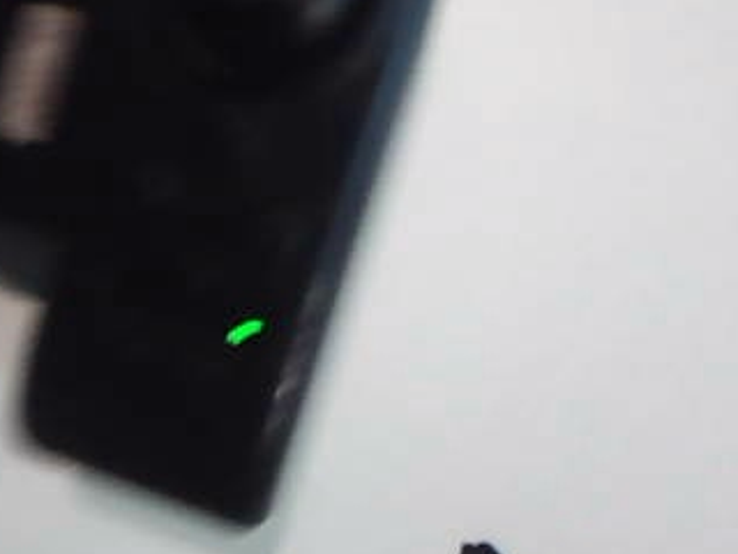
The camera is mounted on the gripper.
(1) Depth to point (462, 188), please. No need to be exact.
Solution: About 18 centimetres
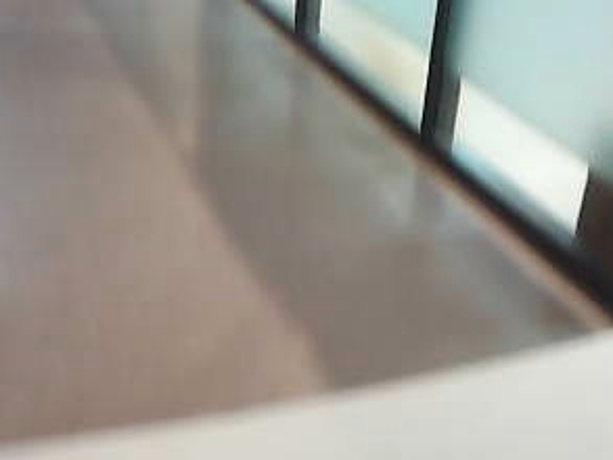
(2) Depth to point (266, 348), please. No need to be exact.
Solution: About 184 centimetres
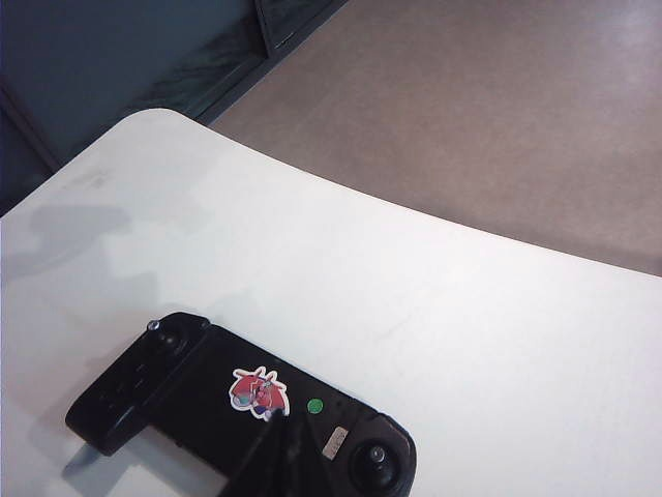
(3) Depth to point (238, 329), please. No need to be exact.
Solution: About 38 centimetres
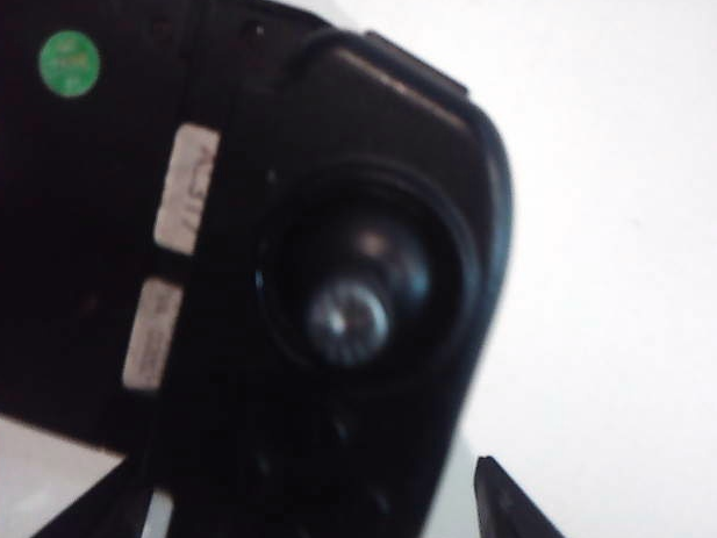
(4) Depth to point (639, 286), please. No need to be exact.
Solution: About 11 centimetres
